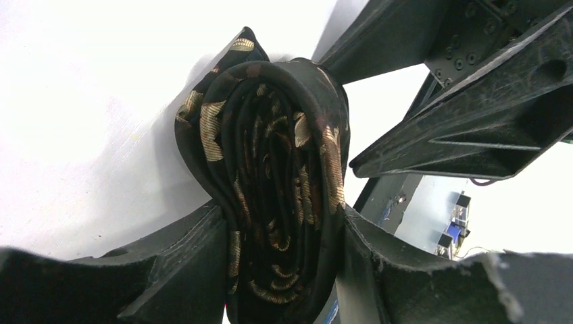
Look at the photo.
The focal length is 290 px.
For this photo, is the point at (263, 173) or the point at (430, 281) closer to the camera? The point at (430, 281) is closest.
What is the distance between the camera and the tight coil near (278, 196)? Around 4.7 inches.
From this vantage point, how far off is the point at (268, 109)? 4.6 inches from the camera.
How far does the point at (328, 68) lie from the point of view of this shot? Approximately 6.4 inches.
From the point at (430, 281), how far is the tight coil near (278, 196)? The distance is about 3.2 inches.
